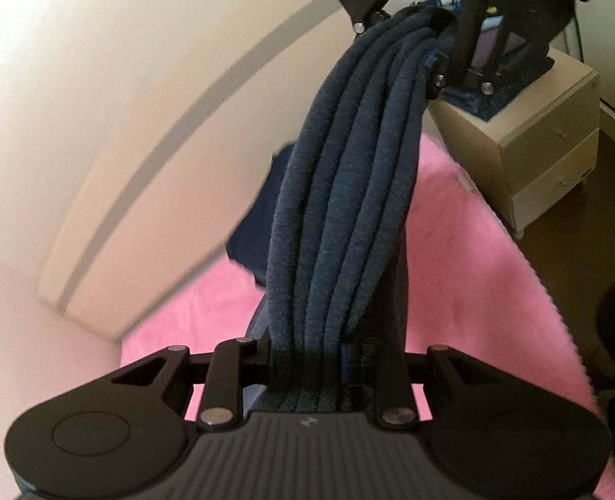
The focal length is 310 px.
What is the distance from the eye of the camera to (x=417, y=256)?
1.588ft

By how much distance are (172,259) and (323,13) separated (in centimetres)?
85.2

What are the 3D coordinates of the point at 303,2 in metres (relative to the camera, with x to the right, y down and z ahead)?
(-0.011, -0.546, 0.522)

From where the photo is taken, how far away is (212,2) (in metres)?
0.49

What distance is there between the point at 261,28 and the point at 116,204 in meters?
0.63

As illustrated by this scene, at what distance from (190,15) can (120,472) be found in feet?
2.50

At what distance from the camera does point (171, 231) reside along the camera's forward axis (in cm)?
88.9

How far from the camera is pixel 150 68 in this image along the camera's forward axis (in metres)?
0.57

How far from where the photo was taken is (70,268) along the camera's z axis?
90.5 centimetres

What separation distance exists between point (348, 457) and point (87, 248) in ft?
3.67

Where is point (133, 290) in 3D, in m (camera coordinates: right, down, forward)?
(-0.658, 0.152, 1.030)

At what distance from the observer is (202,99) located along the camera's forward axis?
64.7 centimetres

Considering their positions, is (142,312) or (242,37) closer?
(242,37)

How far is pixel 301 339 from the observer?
11.6 centimetres

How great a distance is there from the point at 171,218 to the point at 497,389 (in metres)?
0.93

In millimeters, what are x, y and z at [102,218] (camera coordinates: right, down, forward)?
(-637, -99, 806)

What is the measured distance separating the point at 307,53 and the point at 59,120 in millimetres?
680

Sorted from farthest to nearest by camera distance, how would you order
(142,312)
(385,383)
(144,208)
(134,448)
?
(142,312) → (144,208) → (385,383) → (134,448)

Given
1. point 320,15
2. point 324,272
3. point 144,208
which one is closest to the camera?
point 324,272

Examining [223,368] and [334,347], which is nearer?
[223,368]

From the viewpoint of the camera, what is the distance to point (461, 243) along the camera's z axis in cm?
43.9

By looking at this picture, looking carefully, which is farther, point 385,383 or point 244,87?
point 244,87

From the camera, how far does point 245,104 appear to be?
678mm
